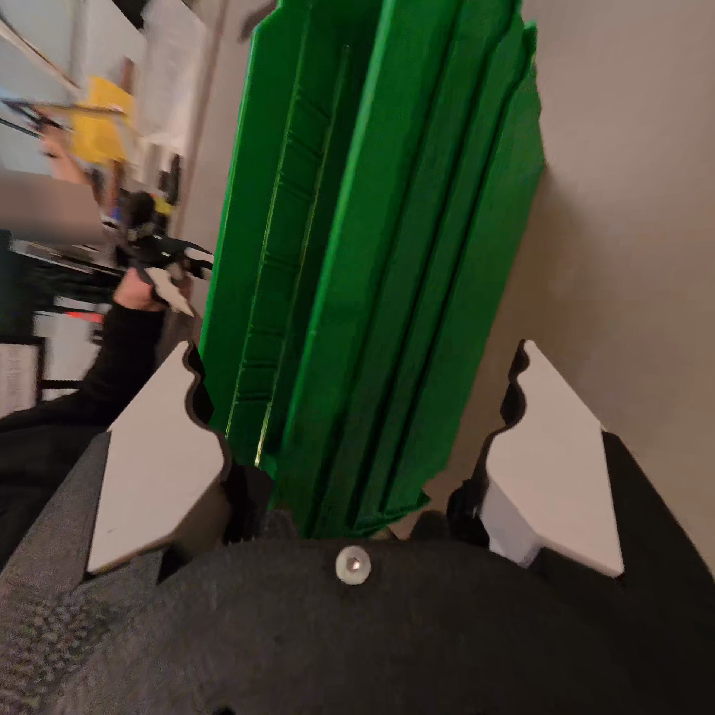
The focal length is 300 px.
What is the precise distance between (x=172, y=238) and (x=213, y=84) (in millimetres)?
512

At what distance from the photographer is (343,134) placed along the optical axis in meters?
0.192

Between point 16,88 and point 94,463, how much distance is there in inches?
220.59

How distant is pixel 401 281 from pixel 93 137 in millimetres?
1943

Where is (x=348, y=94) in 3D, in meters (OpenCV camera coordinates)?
(-0.006, -0.164, 0.187)

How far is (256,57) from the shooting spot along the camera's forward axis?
0.512 ft

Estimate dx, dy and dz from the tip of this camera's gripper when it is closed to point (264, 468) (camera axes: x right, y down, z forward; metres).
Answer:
(-0.068, 0.095, 0.065)

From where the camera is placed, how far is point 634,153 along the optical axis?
0.197 m

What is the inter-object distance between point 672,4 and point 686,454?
11.02 inches

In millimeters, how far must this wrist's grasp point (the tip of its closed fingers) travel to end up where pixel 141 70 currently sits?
1244

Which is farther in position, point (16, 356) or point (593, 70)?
point (16, 356)

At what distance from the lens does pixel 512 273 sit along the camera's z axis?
0.243 meters

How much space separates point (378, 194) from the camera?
0.364ft

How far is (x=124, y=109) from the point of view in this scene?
136.2cm

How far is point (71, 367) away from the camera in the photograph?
4.147m

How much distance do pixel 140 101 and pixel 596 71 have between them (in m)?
1.179

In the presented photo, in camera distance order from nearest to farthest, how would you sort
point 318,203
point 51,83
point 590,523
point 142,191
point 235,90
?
point 590,523 < point 318,203 < point 142,191 < point 235,90 < point 51,83

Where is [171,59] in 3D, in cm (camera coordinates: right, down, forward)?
(-46.4, -74.5, 75.1)

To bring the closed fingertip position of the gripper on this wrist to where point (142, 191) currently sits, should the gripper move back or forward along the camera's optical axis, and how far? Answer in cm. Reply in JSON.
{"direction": "forward", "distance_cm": 28.1}

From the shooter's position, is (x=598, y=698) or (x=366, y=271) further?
(x=366, y=271)

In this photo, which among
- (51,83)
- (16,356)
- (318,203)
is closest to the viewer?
(318,203)

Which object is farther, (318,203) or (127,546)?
(318,203)

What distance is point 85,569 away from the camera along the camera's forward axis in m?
0.052

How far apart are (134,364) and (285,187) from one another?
56.8 cm

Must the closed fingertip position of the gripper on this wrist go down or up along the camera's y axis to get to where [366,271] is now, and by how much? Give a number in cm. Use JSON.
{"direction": "up", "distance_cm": 1.9}

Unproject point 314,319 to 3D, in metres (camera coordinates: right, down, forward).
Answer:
(-0.016, -0.014, 0.110)

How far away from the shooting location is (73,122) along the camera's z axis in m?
1.654
